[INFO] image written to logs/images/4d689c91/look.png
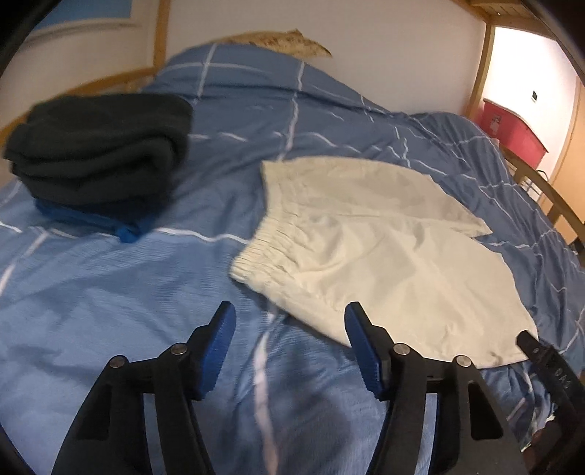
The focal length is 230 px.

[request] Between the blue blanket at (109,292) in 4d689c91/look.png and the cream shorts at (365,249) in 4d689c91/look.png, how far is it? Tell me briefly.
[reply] 9 in or so.
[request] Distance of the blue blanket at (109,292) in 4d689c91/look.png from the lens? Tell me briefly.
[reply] About 5 in.
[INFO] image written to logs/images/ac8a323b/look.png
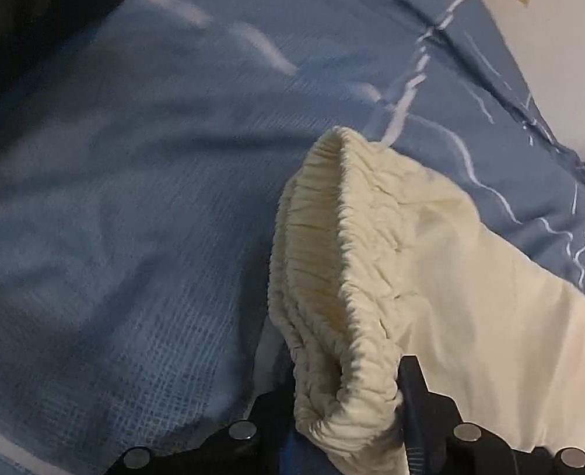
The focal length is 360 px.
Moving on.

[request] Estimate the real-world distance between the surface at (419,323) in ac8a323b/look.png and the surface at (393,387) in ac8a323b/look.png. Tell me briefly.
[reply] Estimated: 2 in.
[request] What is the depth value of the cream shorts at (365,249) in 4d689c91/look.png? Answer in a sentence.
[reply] The camera is 8 in from the cream shorts at (365,249) in 4d689c91/look.png.
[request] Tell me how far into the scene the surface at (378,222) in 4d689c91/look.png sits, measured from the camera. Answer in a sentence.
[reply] The surface at (378,222) in 4d689c91/look.png sits about 9 in away.
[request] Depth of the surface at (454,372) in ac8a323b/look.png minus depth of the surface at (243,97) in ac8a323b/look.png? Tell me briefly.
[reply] Just about -2 in.
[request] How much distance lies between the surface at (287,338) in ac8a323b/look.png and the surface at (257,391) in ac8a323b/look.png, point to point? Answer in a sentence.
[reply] It comes to 1 in.
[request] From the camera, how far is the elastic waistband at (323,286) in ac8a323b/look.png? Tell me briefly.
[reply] Roughly 4 in.
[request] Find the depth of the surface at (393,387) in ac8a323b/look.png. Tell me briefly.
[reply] Estimated at 3 in.
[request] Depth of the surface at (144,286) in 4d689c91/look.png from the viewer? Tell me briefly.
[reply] About 6 in.
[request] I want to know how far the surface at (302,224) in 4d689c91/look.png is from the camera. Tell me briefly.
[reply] 9 in, roughly.
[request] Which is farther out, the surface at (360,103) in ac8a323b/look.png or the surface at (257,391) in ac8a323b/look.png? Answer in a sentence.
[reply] My answer is the surface at (360,103) in ac8a323b/look.png.
